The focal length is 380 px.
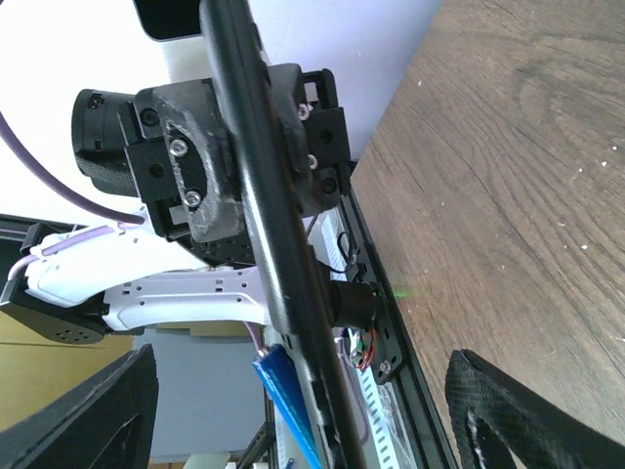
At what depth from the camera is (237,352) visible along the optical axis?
10.375 ft

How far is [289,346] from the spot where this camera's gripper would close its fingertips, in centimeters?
1.1

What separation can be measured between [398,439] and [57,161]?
0.681m

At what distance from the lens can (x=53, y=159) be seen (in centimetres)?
64.4

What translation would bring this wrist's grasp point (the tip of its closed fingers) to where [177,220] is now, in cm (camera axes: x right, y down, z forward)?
(-6.7, -4.1, 9.1)

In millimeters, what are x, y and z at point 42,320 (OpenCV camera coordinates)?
(-272, 88, 383)

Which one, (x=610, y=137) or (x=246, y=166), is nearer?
(x=246, y=166)

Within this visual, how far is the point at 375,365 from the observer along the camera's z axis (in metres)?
0.492

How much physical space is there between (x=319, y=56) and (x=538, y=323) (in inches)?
19.04

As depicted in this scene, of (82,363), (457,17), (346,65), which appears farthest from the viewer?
(82,363)

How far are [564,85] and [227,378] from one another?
3114 millimetres

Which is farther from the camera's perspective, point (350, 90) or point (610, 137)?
point (350, 90)

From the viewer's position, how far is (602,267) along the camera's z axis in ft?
0.870

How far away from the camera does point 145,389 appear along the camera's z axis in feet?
0.258

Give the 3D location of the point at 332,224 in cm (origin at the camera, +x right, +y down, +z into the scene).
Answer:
(4.1, -1.9, 71.5)

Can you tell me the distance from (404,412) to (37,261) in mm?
416

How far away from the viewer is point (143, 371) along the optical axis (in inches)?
3.14

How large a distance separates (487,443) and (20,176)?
0.797 m

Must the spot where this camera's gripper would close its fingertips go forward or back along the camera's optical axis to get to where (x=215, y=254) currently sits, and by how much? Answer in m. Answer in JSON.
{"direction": "forward", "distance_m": 0.216}

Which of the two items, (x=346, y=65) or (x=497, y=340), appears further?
(x=346, y=65)

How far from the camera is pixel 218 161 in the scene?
10.0 centimetres

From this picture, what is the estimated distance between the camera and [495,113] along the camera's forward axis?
38.1 centimetres

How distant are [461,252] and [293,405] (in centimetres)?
32.9

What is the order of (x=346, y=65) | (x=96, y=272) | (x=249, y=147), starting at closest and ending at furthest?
(x=249, y=147) < (x=96, y=272) < (x=346, y=65)

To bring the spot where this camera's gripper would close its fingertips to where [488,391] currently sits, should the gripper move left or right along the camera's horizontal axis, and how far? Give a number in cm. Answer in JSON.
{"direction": "right", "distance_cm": 3.2}

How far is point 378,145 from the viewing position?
0.604 meters

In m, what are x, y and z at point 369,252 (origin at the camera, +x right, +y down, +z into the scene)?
(0.087, 0.027, 0.565)
